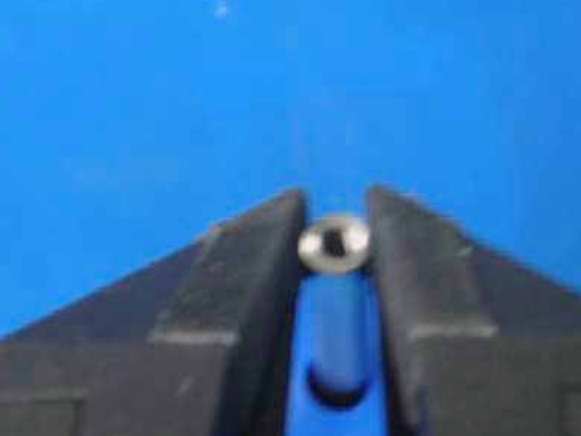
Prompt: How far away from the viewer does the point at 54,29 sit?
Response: ~289 millimetres.

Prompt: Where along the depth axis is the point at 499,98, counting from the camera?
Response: ~279 millimetres.

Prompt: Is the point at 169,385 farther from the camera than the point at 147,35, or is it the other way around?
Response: The point at 147,35.

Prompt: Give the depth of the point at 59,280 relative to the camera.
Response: ~250 millimetres.

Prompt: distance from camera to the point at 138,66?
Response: ~283 millimetres.

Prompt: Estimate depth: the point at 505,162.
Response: ~268 millimetres.

